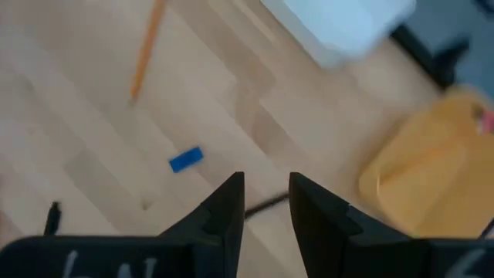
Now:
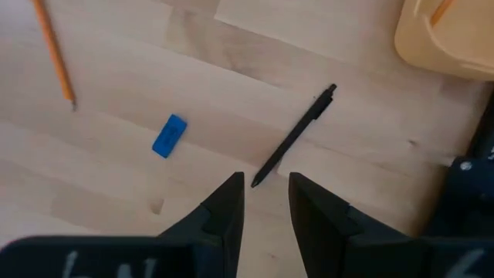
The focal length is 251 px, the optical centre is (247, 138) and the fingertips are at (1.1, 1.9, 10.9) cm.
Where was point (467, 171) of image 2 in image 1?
out of view
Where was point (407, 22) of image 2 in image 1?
[369, 172]
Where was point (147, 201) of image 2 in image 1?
[141, 198]
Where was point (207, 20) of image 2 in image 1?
[253, 100]
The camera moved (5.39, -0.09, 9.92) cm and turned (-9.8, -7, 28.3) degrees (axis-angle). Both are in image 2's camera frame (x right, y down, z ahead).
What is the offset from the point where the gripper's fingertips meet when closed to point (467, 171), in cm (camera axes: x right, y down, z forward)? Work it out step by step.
Same point in image 1: out of view, so can't triangulate
Depth by eye ≈ 25.2 cm
Right of the camera ≈ 22.4 cm
Down from the camera ≈ 3.4 cm
From the fingertips = (right, down, depth) − fingertips = (22.4, 3.4, 25.2) − (1.1, 1.9, 10.9) = (21.3, 1.5, 14.3) cm
Between the fingers? no
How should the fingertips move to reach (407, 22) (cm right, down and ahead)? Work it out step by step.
Same point in image 1: (369, 172)
Lens distortion: small
With the camera's turn undone = (369, 172) rotated by (9.8, 7, -28.3) degrees = (401, 56)
Disparity in y = 56 − 22 = 34 px
Pixels from centre = 56 − 138 = -82 px
Depth = (focal length × move down − pixels from centre × move ahead) ÷ disparity = (251 × (-0.09) − (-82) × 9.92) ÷ 34 = (-22.59 − (-813.44)) ÷ 34 = 790.85 ÷ 34 = 23.3 cm
Right of the camera = (x − centre x) × depth ÷ focal length = (407 − 247) × 23.3 ÷ 251 = 14.9 cm
Down from the camera = (y − centre y) × depth ÷ focal length = (22 − 138) × 23.3 ÷ 251 = -10.8 cm
From the fingertips = (right, down, depth) − fingertips = (14.9, -10.8, 23.3) − (1.1, 1.9, 10.9) = (13.8, -12.7, 12.4) cm
Between the fingers? no
